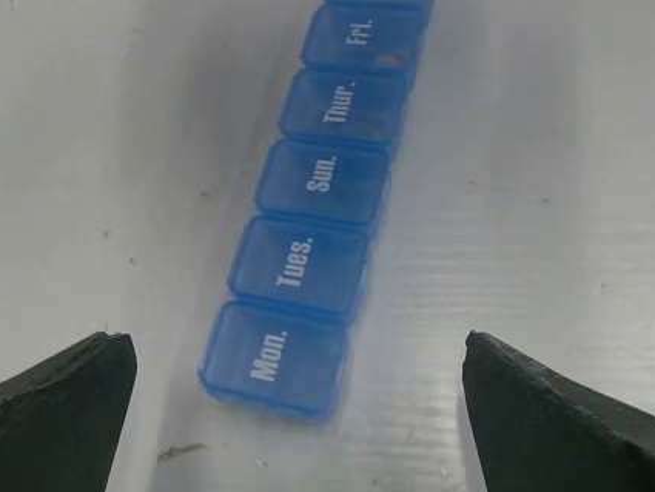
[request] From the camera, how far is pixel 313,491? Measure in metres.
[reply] The depth is 0.171 m.
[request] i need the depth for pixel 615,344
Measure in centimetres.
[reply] Estimated at 17.5 cm.
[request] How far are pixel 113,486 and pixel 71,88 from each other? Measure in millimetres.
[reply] My estimate is 165 mm.
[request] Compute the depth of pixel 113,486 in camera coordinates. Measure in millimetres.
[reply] Looks like 180 mm.
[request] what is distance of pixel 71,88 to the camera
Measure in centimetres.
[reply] Maybe 25.3 cm.
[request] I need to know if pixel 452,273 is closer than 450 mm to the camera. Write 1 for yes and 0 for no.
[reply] 1
